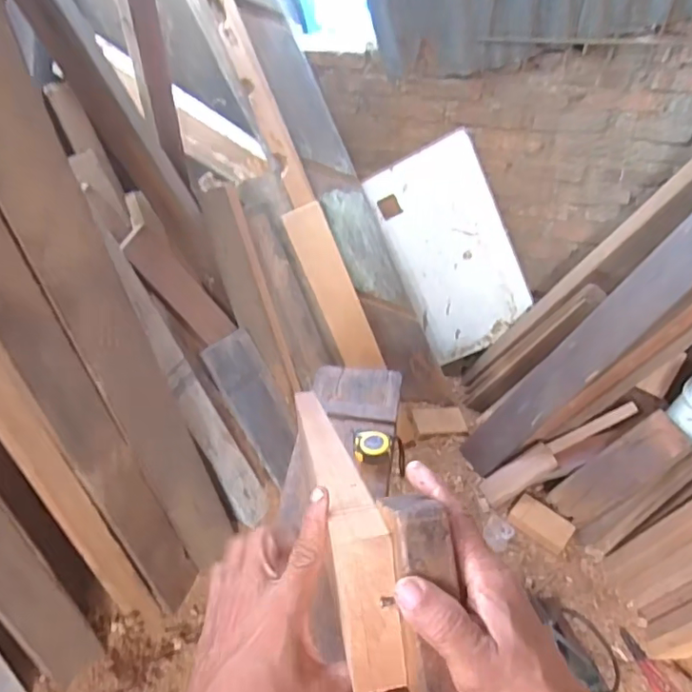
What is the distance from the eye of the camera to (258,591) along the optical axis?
1.254 ft

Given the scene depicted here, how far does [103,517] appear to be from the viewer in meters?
1.12

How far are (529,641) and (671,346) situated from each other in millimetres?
1293

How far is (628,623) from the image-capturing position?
1.34 meters

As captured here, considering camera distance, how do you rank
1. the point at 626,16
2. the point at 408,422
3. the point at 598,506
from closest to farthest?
1. the point at 626,16
2. the point at 598,506
3. the point at 408,422

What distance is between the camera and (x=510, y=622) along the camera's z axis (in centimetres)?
30.8

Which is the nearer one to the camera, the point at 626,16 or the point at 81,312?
the point at 81,312

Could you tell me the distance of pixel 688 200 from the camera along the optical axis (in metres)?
1.28

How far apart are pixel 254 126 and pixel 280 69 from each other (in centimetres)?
15.0

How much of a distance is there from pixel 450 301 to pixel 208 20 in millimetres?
992

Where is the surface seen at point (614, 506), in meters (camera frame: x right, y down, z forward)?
(0.727, 0.436, 1.447)

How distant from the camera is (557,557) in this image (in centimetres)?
147.0

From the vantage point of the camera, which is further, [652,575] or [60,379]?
[652,575]

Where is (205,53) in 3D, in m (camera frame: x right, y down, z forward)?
(-0.352, -0.733, 1.502)

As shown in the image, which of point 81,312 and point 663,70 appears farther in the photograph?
point 663,70

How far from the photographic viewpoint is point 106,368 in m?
1.10

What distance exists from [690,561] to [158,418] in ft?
4.17

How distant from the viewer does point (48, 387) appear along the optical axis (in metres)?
1.03

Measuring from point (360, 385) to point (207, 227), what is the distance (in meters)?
0.58

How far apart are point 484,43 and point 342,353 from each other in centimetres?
82.8

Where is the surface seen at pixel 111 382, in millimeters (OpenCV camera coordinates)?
(-453, 73, 1115)

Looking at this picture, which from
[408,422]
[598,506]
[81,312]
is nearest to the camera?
[81,312]

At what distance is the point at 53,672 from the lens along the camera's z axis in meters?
1.06
